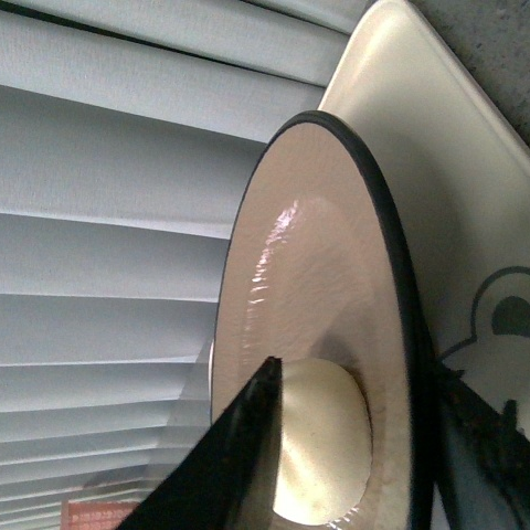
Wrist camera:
> Estimate the sideways and vertical offset of the white tray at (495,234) from the gripper's line of sight. A rough figure will do. Write numbers in words.
Right by fifty-two millimetres; up by ten millimetres
> how far do I still have to push forward to be even with the white tray
A rough figure will do. Write numbers in words.
Fifty-one millimetres
